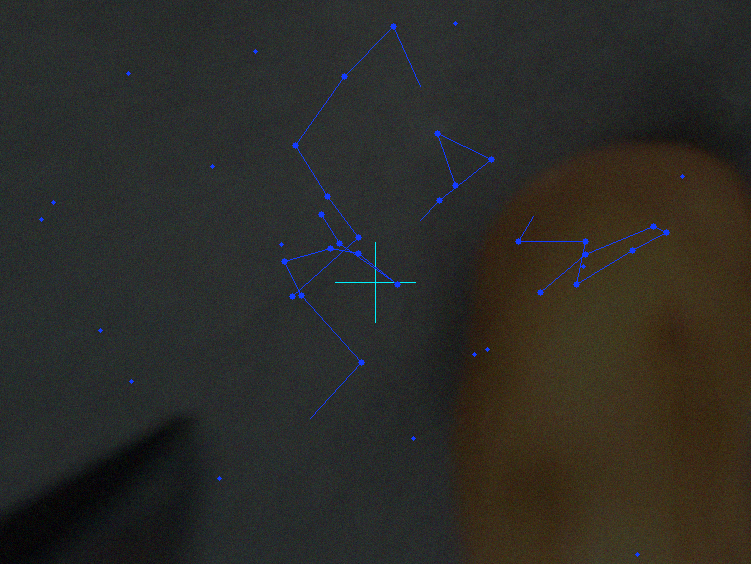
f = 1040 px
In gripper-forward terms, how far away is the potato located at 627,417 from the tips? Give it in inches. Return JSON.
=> {"answer_in": 0.6}
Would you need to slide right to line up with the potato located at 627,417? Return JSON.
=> {"answer": true}
